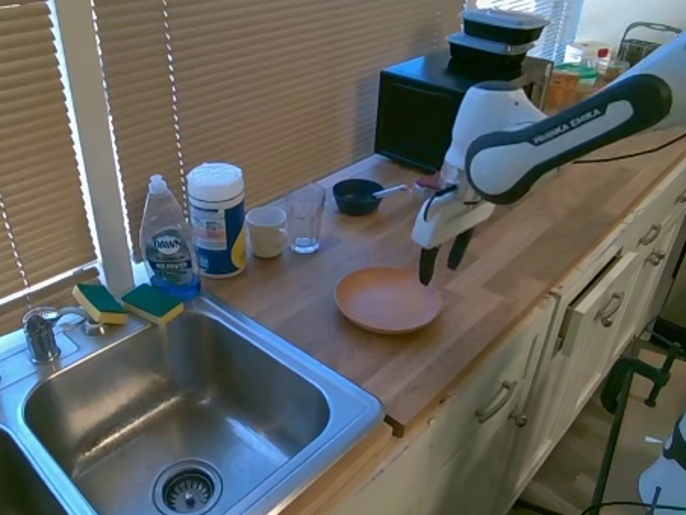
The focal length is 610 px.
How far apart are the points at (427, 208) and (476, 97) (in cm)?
17.6
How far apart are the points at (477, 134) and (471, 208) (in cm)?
15.6
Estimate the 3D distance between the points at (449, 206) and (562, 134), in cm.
23.2
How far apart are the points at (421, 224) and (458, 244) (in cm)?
16.4
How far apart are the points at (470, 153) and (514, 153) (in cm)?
6.5
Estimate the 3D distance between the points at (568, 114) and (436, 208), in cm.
24.9
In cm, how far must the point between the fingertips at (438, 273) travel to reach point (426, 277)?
5.3
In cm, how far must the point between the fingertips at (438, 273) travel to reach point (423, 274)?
5.3
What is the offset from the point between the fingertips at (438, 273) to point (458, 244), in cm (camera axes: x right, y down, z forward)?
3.4, -5.1, -0.3
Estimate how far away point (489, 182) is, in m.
0.811
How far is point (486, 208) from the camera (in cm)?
104.6
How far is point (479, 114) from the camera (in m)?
0.888
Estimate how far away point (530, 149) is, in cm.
77.2
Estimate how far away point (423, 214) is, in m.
0.940
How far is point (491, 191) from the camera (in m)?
0.816
